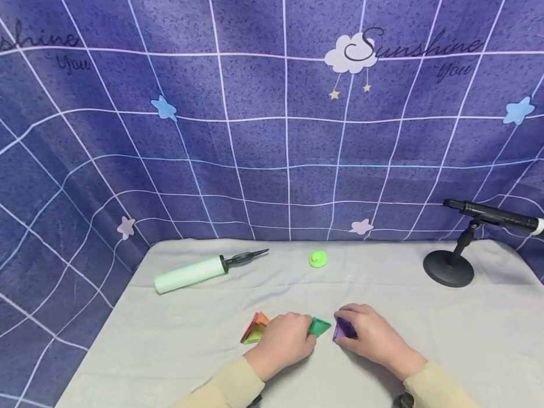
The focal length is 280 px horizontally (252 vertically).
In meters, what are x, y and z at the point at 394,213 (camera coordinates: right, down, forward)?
(0.292, 0.026, 0.642)

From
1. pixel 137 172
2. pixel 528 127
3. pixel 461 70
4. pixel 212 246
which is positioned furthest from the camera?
pixel 212 246

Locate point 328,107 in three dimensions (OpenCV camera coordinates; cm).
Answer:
(9.6, -18.3, 46.8)

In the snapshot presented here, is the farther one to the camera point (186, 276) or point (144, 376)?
point (186, 276)

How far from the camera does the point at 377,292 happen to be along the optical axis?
2.085 ft

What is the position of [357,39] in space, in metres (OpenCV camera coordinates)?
(0.121, -0.257, 0.382)

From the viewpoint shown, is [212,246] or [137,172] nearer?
[137,172]

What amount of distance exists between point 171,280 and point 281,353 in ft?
1.144

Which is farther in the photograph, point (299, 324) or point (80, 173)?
point (80, 173)

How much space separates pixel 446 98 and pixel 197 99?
42.6 centimetres

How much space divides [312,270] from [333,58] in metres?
0.521

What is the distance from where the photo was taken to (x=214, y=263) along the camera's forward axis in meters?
0.706

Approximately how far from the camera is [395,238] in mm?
727

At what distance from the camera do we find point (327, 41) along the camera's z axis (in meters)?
0.388

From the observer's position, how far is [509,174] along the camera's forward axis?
22.10 inches

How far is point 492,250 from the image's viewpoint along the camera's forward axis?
27.52 inches

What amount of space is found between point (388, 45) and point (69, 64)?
0.511m

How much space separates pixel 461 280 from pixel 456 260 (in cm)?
5.2

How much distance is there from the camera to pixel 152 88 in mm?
485

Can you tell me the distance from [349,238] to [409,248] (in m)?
0.167

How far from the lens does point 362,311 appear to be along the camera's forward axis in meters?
0.522

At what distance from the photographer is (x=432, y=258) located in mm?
682

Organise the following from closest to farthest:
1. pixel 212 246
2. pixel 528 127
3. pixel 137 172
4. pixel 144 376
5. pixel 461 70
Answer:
pixel 461 70 → pixel 528 127 → pixel 144 376 → pixel 137 172 → pixel 212 246
